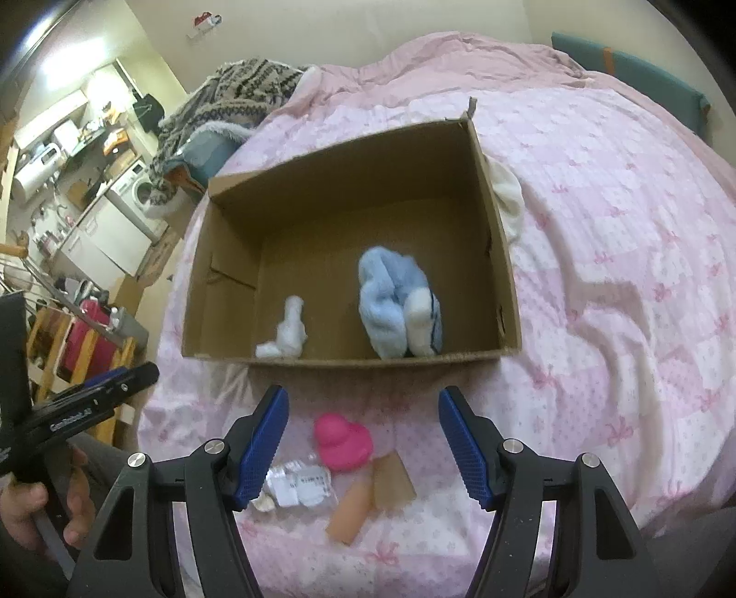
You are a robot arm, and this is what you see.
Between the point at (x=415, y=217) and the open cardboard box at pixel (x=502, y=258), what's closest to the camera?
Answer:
The open cardboard box at pixel (x=502, y=258).
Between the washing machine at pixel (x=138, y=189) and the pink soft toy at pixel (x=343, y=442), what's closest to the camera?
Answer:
The pink soft toy.
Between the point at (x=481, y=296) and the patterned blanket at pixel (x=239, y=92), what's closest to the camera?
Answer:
The point at (x=481, y=296).
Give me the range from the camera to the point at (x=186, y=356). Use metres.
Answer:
0.230 metres.
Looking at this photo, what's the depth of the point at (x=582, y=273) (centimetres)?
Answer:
22.4 centimetres.
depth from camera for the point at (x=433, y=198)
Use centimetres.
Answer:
27.9 centimetres.
